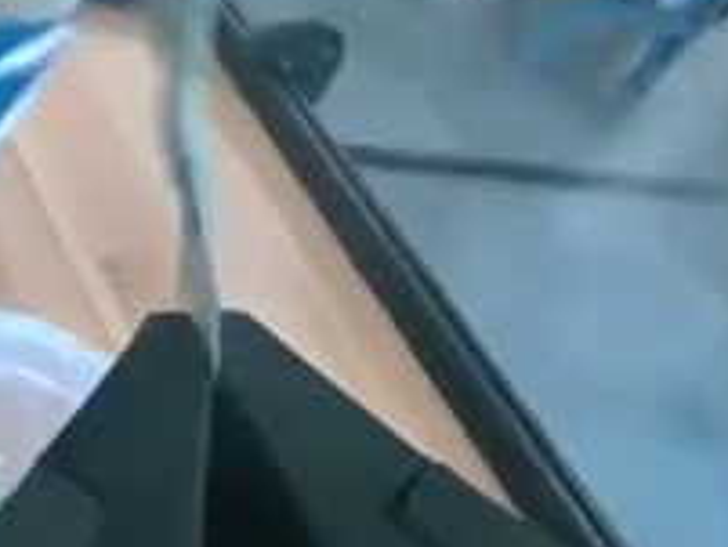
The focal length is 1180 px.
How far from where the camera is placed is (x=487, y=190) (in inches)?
108.91

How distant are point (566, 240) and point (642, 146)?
0.752m

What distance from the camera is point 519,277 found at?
2553mm

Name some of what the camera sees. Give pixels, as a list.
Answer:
- pinched packet (182, 85)

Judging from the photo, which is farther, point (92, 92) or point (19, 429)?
point (92, 92)

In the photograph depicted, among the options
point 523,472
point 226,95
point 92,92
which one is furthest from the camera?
point 226,95

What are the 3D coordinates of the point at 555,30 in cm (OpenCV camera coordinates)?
(50.9, -67.9, 344.9)

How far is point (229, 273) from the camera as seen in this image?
0.512m

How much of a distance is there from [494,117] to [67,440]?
305.8 cm

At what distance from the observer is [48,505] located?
68 millimetres

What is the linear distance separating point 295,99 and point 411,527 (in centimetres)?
57.2

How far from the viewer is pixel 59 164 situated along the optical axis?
500 mm

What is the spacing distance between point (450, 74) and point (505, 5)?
0.437 meters

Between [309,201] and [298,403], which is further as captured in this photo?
[309,201]

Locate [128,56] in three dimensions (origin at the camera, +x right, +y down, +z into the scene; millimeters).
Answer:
(-122, -113, 600)

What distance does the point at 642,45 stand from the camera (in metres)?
3.757

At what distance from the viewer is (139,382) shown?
88mm

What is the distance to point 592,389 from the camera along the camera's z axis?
2376 mm
